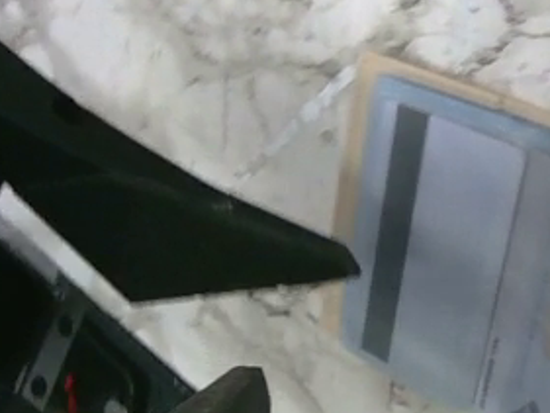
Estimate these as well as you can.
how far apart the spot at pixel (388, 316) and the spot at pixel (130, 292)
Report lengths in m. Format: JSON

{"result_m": 0.08}

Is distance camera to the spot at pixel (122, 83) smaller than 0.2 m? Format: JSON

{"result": false}

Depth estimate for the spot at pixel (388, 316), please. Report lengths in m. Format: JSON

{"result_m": 0.28}

